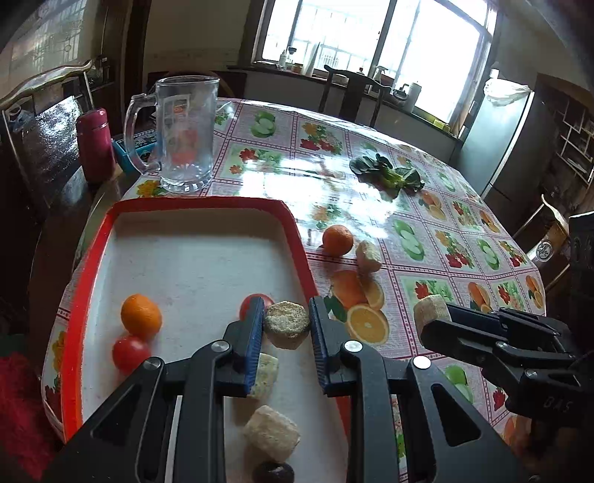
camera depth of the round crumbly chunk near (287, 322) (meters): 0.11
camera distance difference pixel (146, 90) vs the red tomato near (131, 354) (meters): 1.11
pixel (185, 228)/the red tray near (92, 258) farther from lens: pixel (185, 228)
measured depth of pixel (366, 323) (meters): 0.21
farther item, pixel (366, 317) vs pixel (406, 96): pixel (406, 96)
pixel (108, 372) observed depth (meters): 0.12
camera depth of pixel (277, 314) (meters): 0.11
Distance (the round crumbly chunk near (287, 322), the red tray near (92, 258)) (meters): 0.19
